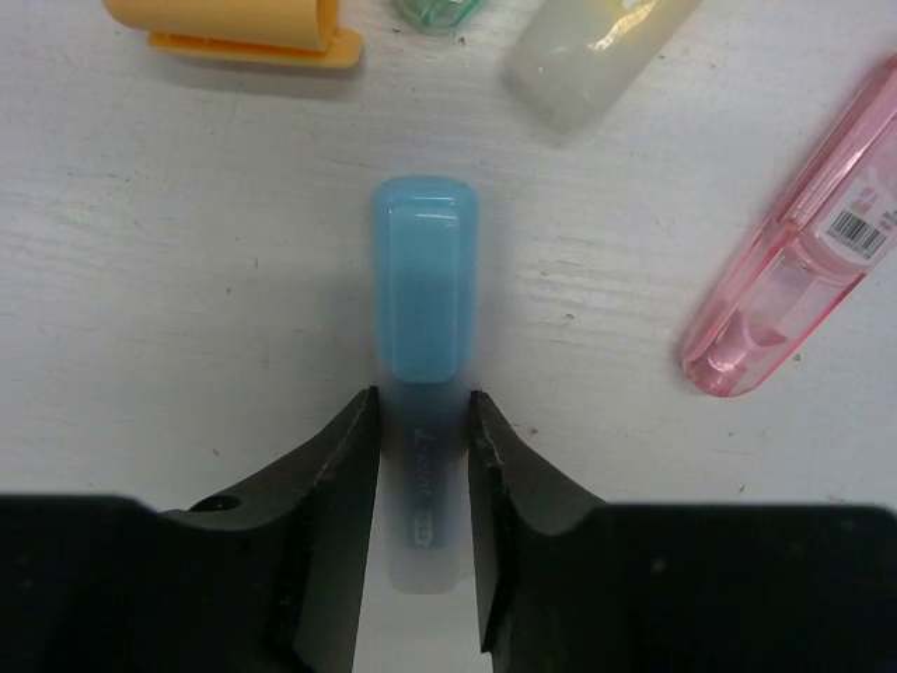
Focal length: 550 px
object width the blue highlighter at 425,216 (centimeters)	2
